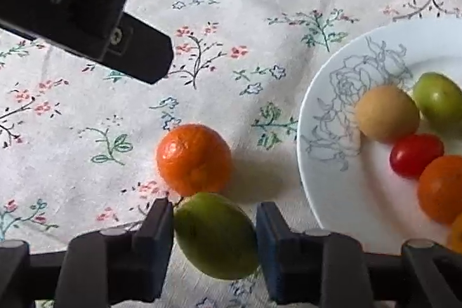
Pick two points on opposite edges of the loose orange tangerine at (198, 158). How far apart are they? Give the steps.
Physical span ≈ 3.3 cm
Edges: (155, 163), (231, 155)
Apparent span = sqrt((231 - 155)^2 + (163 - 155)^2) = 76 px
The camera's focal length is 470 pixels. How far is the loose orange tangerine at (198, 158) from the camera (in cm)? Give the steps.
Distance = focal length * physical span / apparent span = 470 * 3.3 / 76 = 20.4 cm
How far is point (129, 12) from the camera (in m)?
0.326
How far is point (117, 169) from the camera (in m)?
0.227
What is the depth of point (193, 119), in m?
0.246
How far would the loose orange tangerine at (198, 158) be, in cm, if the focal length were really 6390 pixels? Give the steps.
Distance = focal length * physical span / apparent span = 6390 * 3.3 / 76 = 277.5 cm
